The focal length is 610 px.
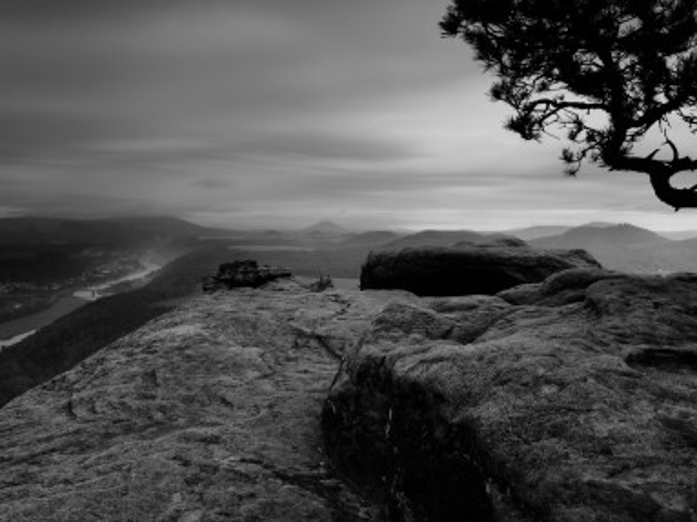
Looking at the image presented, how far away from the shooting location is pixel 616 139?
1319 centimetres

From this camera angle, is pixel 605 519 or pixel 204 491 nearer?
pixel 605 519

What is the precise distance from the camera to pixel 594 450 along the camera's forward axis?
652 cm

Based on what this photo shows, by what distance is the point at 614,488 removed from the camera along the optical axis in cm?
601

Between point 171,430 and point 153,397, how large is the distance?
1.44m

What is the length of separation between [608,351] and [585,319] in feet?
5.40

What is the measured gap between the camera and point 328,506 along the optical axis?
8.64m

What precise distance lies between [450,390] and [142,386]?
292 inches

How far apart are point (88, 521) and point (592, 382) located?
6.62 meters

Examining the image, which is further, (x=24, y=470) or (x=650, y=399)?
(x=24, y=470)

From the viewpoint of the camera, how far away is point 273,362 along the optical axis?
13883 mm

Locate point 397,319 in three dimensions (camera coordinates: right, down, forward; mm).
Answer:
(924, 1084, 11689)

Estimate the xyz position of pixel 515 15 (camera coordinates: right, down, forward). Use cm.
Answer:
(364, -537, 1295)

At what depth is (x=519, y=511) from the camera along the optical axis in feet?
20.0

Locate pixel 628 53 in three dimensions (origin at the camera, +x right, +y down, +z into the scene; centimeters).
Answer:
(596, -443, 1275)

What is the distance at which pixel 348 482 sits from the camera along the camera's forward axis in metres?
9.21

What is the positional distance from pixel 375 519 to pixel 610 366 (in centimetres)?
369

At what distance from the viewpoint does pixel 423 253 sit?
76.0 ft

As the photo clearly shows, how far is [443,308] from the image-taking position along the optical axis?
512 inches

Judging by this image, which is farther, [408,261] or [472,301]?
[408,261]

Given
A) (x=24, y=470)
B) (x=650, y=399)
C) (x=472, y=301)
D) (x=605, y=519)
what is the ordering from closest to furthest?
(x=605, y=519) < (x=650, y=399) < (x=24, y=470) < (x=472, y=301)

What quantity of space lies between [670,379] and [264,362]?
8.42 metres

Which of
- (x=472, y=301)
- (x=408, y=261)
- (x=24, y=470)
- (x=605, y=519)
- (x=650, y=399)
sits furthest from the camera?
(x=408, y=261)
